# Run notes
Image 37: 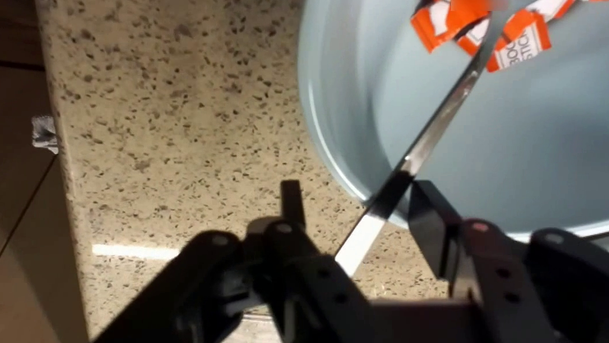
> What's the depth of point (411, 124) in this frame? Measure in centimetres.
20.2 cm
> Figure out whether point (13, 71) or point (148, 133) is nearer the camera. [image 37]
point (148, 133)
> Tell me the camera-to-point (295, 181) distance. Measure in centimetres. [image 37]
16.2 cm
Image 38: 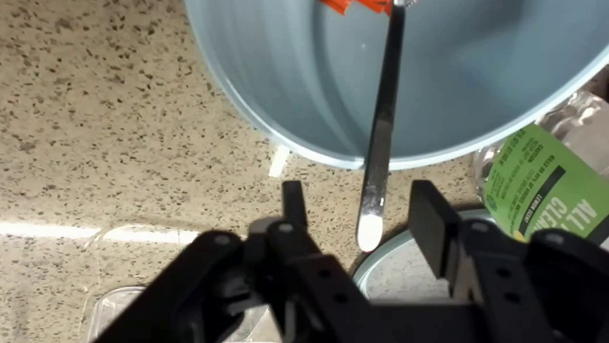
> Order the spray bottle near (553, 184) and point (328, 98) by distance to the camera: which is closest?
point (328, 98)
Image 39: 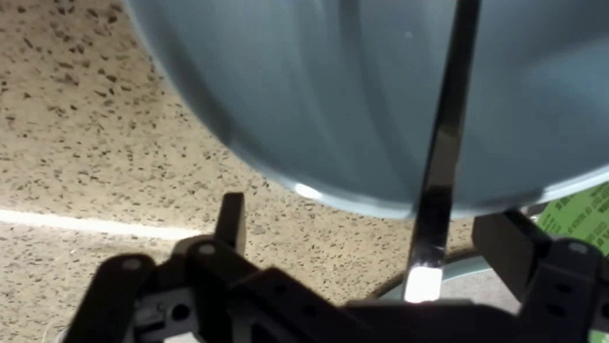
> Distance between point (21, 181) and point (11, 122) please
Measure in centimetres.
3.7 cm
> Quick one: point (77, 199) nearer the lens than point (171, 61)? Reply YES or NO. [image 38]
NO
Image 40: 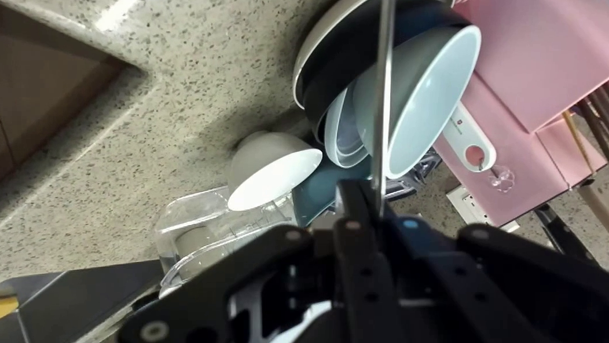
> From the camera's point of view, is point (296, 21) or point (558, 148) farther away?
point (558, 148)
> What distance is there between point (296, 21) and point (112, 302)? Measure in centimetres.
85.0 cm
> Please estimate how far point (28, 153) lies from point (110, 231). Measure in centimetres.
18.4 cm
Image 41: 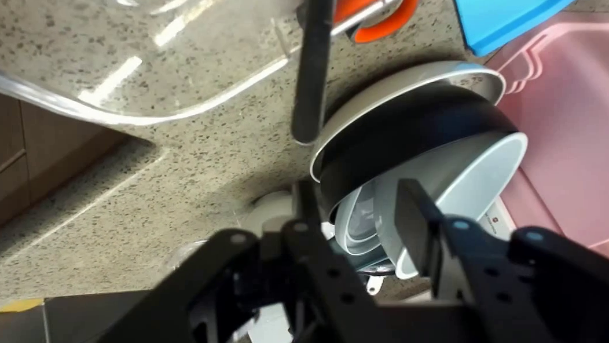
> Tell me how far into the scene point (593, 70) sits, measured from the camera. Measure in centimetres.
33.8 cm
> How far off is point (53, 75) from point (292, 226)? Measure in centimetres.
16.3 cm
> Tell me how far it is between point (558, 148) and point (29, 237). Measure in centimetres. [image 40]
54.0 cm
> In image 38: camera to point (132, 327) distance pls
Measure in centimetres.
8.5 cm
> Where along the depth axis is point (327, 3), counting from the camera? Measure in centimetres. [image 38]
21.5 cm
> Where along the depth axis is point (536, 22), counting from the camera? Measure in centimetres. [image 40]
38.4 cm
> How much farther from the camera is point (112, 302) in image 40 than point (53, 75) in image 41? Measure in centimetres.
74.5 cm
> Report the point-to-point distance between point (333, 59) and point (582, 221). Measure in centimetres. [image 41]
24.7 cm
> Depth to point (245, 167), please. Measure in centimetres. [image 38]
29.2 cm
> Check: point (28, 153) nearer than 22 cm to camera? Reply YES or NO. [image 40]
NO
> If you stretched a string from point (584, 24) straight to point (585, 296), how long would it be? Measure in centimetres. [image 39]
11.2 cm
